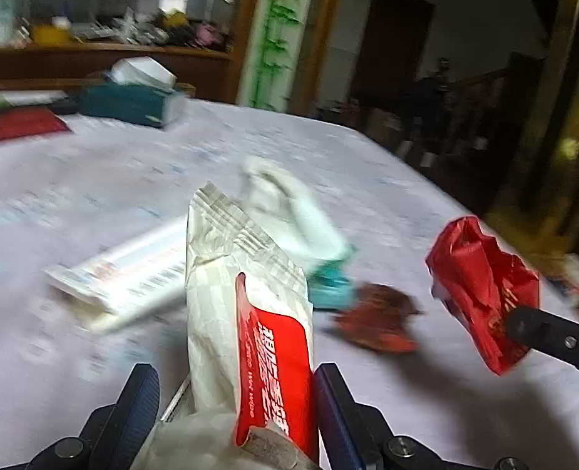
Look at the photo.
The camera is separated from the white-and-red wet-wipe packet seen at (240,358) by 9.4 cm.
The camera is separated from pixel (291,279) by 14.7 cm.
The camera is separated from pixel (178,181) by 38.4 cm.
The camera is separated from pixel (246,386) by 8.7 cm.
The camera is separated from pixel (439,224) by 47.4 cm.
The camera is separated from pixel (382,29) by 446.6 cm.
